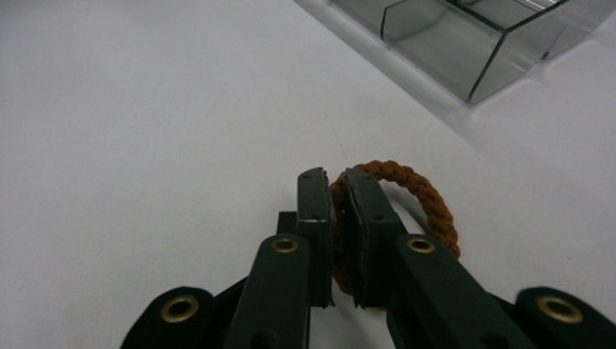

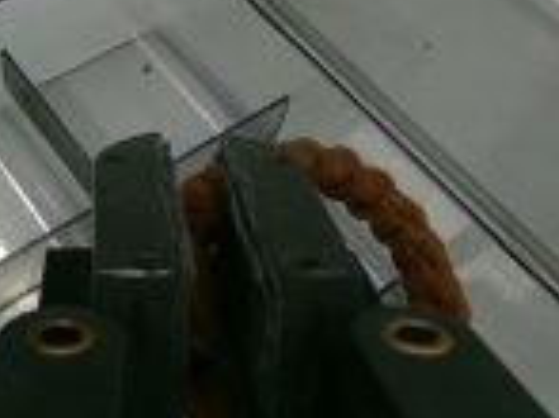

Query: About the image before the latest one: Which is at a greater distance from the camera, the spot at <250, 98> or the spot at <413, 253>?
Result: The spot at <250, 98>
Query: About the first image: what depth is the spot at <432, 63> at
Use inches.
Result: 6 inches
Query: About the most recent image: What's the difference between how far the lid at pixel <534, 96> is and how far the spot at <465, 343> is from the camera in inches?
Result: 8 inches
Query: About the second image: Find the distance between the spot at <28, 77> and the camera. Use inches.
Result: 10 inches
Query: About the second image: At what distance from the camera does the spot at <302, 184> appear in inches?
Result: 4 inches
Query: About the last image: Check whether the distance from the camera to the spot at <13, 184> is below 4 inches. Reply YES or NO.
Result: NO
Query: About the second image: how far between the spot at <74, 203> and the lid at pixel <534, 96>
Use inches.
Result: 6 inches
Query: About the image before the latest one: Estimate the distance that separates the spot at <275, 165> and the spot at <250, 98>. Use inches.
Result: 2 inches
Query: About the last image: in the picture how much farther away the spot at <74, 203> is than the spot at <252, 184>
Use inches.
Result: 6 inches
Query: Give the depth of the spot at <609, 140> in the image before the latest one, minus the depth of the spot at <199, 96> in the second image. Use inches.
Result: -5 inches
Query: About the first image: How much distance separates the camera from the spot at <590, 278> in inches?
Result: 4 inches
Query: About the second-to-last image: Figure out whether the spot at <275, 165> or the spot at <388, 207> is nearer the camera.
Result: The spot at <388, 207>
